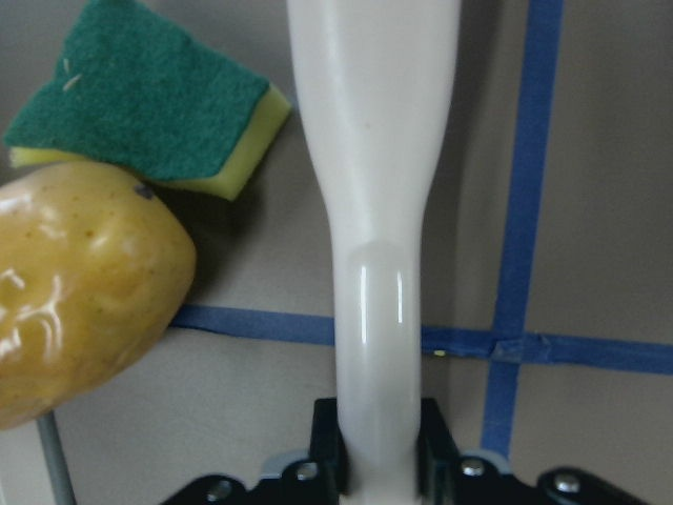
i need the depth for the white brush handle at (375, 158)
Measured from the camera, the white brush handle at (375, 158) is 4.4 in away.
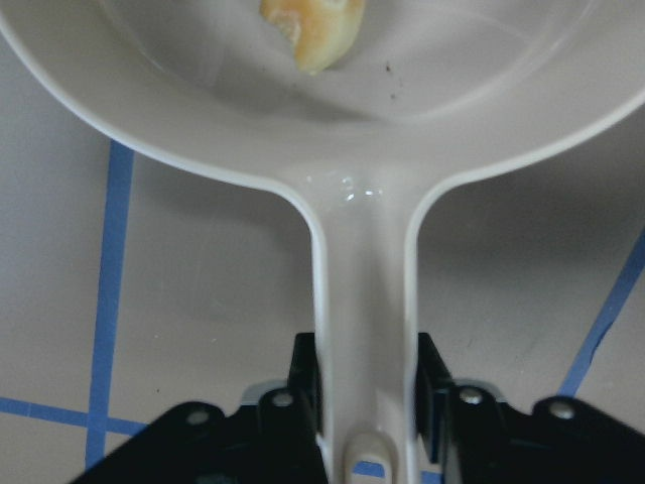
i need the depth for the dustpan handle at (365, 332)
Measured from the camera, the dustpan handle at (365, 332) is 5.9 in away.
